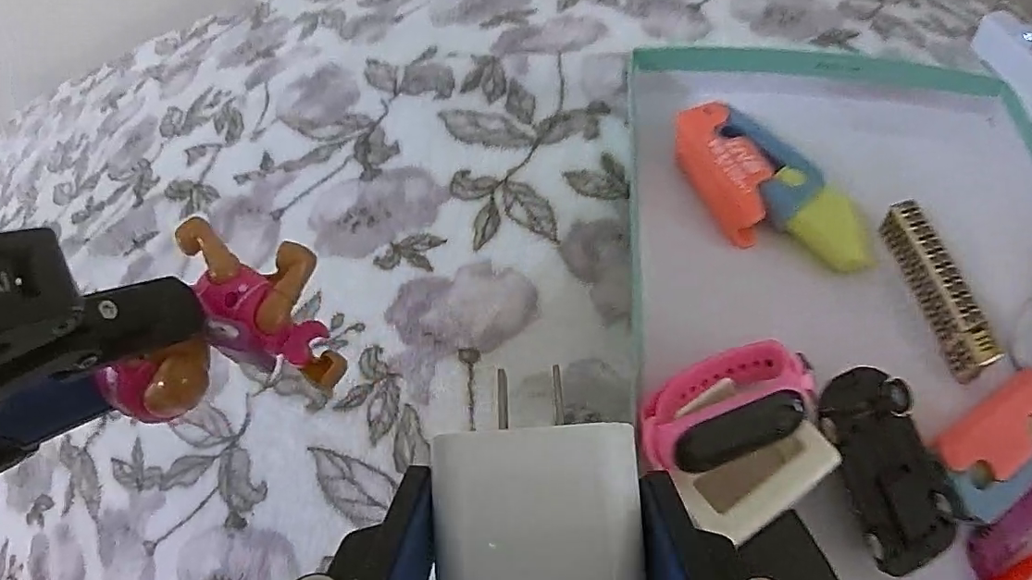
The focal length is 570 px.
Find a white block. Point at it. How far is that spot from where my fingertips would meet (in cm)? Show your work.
Where the fingertips would meet: pixel (536, 490), depth ≈ 12.9 cm
White block: pixel (539, 538), depth ≈ 10.5 cm
Ahead = object depth - fingertip depth = 10.5 - 12.9 = -2.4 cm
Right of the fingertips ≈ 0.0 cm
Down from the fingertips ≈ 0.3 cm
Total distance = sqrt(ahead^2 + right^2 + down^2) = sqrt((-2.4)^2 + 0.0^2 + 0.3^2) = 2.4 cm
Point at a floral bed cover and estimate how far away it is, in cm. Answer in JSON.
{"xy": [426, 121], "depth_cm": 31.2}
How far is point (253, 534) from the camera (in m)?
0.223
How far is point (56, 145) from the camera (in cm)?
44.5
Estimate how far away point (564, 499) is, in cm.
10.6
